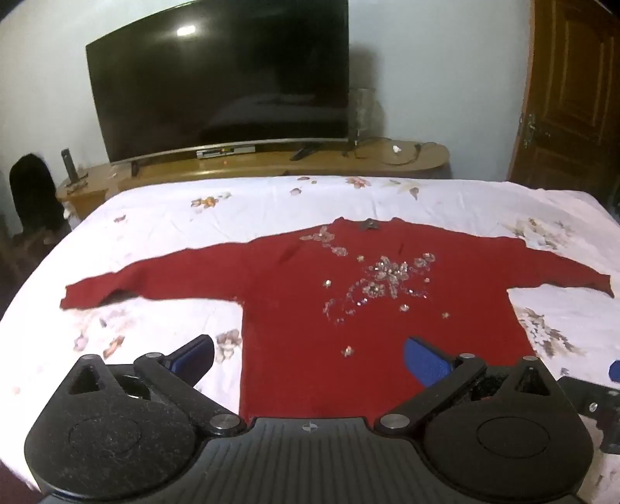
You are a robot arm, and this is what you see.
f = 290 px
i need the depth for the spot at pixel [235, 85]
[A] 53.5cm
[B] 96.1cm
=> [B]
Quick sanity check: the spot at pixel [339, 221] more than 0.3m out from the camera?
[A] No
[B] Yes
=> [B]
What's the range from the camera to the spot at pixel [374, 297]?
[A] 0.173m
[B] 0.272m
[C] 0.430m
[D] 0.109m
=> [C]
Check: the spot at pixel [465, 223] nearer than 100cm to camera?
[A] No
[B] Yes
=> [B]
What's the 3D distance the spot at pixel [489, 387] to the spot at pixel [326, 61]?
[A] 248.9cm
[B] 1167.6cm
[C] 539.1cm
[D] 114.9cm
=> [D]
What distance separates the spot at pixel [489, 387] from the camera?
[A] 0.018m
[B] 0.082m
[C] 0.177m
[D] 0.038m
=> [B]
